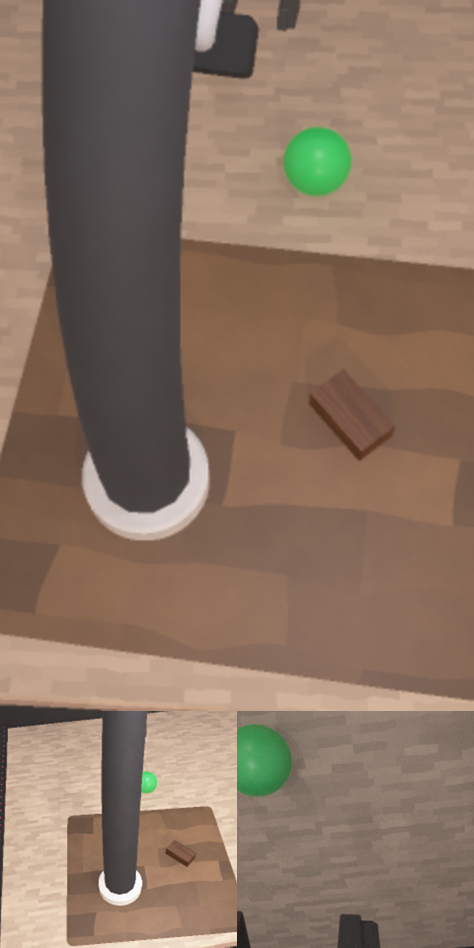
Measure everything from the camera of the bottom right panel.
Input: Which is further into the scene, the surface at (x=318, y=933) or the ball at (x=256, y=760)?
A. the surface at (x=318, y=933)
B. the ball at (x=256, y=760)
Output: A
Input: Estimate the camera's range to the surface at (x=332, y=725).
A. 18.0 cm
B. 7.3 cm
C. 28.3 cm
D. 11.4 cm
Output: C
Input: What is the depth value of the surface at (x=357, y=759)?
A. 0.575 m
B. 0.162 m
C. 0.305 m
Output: C
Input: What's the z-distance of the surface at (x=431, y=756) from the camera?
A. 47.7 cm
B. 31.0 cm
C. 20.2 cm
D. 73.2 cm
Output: B
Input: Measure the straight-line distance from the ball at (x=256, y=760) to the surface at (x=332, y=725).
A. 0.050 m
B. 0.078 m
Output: B
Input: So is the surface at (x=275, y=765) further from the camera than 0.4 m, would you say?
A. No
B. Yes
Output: A
